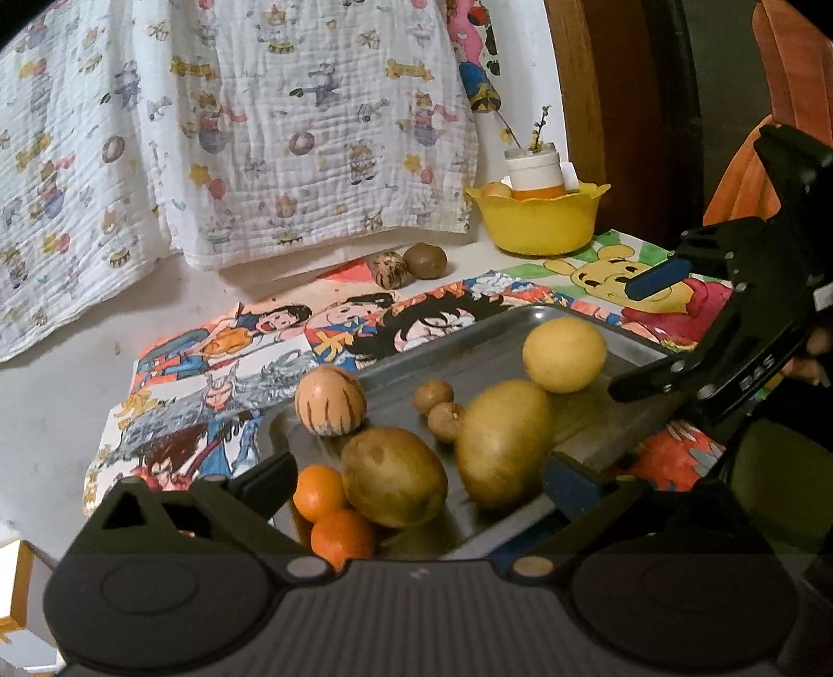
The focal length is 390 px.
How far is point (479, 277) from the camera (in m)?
0.504
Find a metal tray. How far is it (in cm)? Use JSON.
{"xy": [627, 346], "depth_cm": 29.5}
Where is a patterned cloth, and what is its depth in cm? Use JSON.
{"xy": [234, 129], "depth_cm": 38.5}
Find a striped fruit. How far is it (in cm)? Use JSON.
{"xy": [330, 399], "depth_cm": 25.8}
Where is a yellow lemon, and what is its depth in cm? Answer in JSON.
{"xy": [565, 347], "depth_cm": 24.7}
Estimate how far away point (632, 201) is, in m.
0.574
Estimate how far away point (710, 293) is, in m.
0.373
